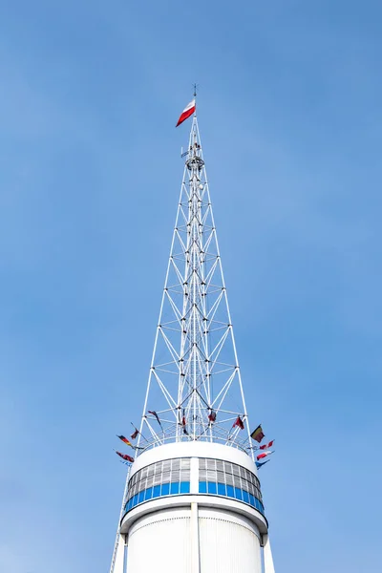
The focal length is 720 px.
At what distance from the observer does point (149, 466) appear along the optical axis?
259 ft

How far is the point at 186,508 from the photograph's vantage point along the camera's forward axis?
73875mm

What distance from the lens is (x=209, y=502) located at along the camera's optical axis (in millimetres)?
73688

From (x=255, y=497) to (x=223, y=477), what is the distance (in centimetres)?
462

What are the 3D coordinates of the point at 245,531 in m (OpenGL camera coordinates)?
(5.78, -25.76, -75.25)

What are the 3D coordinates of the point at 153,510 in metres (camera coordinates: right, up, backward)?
(-3.95, -23.47, -75.00)

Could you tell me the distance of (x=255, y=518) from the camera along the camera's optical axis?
250 ft

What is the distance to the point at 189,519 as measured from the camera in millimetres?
73250

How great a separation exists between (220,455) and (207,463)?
6.24 feet

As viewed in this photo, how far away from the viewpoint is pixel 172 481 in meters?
75.8

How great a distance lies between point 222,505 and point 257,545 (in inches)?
258

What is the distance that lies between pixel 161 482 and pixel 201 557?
352 inches

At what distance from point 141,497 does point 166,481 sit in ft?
10.7

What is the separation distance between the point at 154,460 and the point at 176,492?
5.25 metres

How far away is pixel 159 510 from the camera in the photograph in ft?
246

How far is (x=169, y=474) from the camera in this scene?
3014 inches

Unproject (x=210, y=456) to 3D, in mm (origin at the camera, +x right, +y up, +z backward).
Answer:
(2124, -18494, -77625)

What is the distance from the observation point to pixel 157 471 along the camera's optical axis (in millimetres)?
77562
